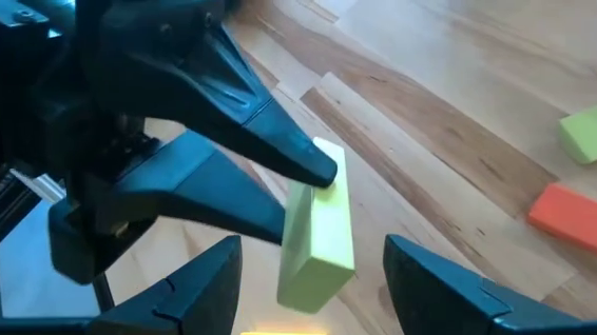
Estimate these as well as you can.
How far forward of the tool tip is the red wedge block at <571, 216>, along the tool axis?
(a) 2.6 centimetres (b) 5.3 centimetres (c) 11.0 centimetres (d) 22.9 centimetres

c

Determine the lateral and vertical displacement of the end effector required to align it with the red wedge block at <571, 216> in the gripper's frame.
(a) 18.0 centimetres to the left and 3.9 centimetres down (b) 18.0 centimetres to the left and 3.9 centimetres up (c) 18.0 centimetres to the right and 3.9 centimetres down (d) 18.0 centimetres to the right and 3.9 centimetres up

c

